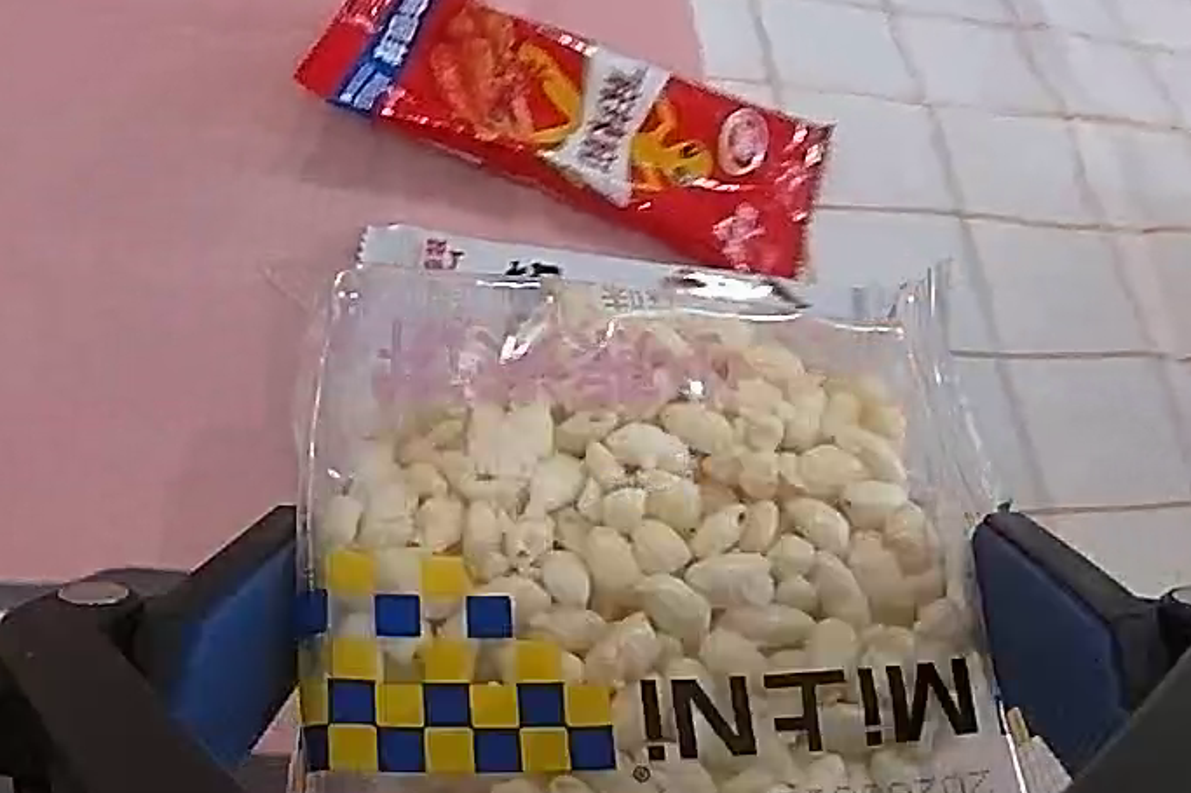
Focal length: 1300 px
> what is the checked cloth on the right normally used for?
covering a surface such as a table
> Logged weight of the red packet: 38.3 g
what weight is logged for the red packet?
The red packet's logged weight is 38.3 g.
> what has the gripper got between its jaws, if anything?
a clear bag of pale, puffed pieces
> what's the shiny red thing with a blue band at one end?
It's a sealed packet that looks like a snack.
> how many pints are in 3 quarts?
There are 6 pints in 3 quarts.
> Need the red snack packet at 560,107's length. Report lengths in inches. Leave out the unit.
5.5
